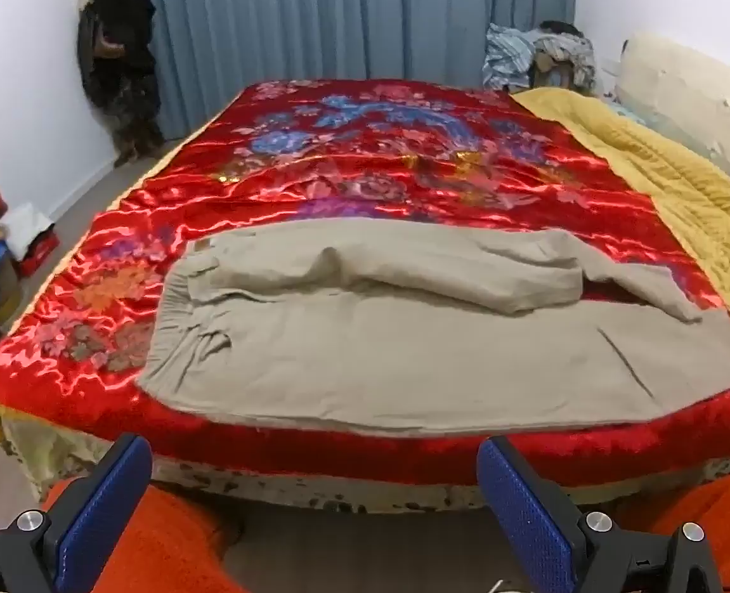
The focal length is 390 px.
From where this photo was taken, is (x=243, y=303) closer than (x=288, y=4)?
Yes

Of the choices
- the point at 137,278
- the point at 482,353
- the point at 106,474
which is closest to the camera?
the point at 106,474

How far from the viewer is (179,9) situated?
189.6 cm

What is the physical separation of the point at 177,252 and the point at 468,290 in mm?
451

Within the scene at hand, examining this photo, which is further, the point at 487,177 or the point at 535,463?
the point at 487,177

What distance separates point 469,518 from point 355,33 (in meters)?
2.59

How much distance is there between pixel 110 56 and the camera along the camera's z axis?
1645 mm

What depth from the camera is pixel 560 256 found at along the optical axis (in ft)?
1.72

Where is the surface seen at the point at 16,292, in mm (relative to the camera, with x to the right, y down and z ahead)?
(-1458, -52, 1165)

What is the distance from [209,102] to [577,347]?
2779 mm

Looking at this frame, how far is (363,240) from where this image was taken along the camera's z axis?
20.68 inches

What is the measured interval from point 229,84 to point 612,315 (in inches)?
105.74

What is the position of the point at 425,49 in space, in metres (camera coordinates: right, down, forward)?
(0.433, -1.574, 2.127)

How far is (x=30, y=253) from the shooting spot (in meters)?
1.35

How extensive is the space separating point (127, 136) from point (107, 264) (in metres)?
2.34

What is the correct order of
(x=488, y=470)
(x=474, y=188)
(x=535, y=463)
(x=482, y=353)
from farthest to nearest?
(x=474, y=188), (x=482, y=353), (x=535, y=463), (x=488, y=470)

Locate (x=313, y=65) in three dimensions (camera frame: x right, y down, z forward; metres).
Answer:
(-0.289, -1.546, 2.262)

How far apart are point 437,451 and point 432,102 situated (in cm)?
140.2

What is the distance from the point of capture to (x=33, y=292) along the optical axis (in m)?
1.25

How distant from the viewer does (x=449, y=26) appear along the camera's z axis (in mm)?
1995

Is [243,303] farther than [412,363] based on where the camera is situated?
Yes

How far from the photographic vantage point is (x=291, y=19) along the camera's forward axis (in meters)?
2.04

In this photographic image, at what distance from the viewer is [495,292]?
484 mm
